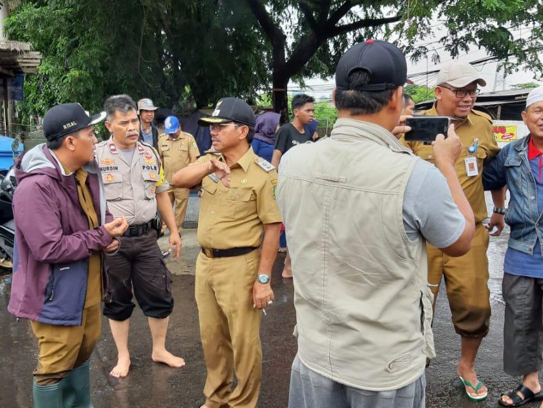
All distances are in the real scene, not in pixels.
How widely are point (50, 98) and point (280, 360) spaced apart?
36.8ft

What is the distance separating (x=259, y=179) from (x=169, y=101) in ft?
31.0

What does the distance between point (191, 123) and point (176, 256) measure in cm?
855

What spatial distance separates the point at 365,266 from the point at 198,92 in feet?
38.9

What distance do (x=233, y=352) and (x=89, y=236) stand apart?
105 cm

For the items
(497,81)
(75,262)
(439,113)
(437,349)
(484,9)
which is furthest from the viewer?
(497,81)

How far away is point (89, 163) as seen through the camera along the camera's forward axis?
3.18m

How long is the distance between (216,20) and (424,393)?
1140 centimetres

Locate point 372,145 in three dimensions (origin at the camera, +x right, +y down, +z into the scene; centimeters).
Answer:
(32, -19, 194)

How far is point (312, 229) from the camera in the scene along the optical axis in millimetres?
2024

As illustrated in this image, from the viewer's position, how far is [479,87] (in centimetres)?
386

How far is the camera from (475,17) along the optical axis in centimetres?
1061

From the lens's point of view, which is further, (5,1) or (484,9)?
(5,1)

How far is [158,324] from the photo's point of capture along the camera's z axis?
170 inches

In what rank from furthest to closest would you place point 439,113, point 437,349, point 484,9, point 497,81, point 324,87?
point 497,81 > point 324,87 > point 484,9 > point 437,349 > point 439,113

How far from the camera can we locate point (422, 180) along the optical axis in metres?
1.85

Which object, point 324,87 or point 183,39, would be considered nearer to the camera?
point 183,39

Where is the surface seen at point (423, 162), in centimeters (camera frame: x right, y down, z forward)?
(48, -13, 190)

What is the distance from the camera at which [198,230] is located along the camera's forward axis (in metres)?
3.47

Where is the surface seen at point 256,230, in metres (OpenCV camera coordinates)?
(-0.08, 0.15, 3.37)

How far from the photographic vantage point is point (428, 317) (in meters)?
2.09

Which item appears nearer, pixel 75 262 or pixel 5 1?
pixel 75 262

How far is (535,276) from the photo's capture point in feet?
11.8
